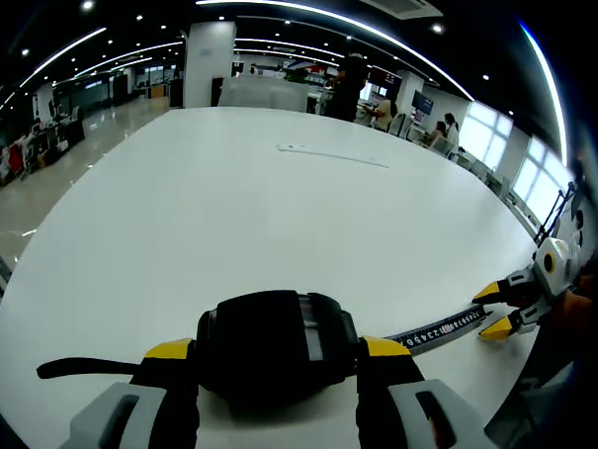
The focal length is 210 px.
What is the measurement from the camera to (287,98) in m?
0.990

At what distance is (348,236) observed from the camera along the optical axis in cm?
24.9

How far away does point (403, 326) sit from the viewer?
0.541 feet

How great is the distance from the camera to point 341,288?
0.623 feet

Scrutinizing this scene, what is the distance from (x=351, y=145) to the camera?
0.553 metres

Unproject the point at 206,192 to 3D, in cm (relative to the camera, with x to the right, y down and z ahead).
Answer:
(-12.7, -4.5, 26.6)

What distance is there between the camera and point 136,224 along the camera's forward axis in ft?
0.651

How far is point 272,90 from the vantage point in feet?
3.134

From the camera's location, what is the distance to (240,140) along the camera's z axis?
43.5 centimetres

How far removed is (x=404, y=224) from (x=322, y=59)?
18.004ft

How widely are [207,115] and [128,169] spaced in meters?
0.436

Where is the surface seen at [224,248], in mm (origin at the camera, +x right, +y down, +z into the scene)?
(-74, 24, 200)

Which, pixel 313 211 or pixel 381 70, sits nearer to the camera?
pixel 313 211

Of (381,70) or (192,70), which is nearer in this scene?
(192,70)

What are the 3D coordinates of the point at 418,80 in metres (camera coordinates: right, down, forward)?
(3.647, -4.392, 4.453)

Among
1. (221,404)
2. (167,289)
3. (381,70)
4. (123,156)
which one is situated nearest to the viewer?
(221,404)

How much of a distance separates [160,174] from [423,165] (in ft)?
2.479

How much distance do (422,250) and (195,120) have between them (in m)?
0.699

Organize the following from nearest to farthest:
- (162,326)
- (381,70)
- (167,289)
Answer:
(162,326)
(167,289)
(381,70)

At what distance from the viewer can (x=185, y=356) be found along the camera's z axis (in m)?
0.070

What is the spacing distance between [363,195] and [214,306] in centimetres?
27.9

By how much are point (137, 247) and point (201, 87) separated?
5.028m

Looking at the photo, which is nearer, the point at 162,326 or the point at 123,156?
the point at 162,326
